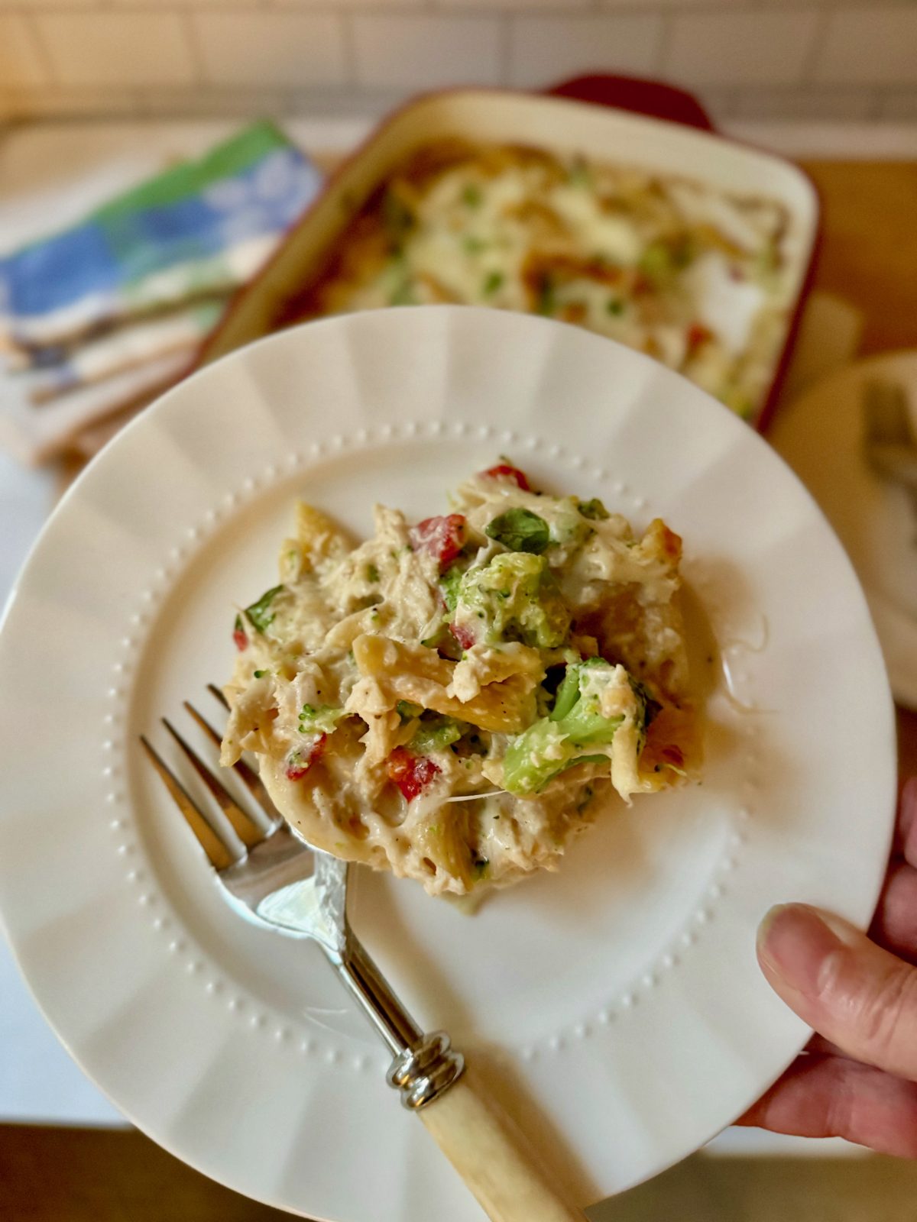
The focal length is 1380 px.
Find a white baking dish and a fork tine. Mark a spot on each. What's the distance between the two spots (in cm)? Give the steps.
White baking dish: pixel (552, 137), depth ≈ 56.4 cm
Fork tine: pixel (191, 812), depth ≈ 40.2 cm
Difference across the image ≈ 27.8 cm
Depth difference = 56.4 - 40.2 = 16.2 cm
Total distance = √(difference across the image² + depth difference²) = √(27.8² + 16.2²) = 32.2 cm
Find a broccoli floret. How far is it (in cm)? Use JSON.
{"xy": [570, 728], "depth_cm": 36.6}
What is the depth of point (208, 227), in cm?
56.1
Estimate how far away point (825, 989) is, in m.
0.379
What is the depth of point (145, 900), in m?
0.396
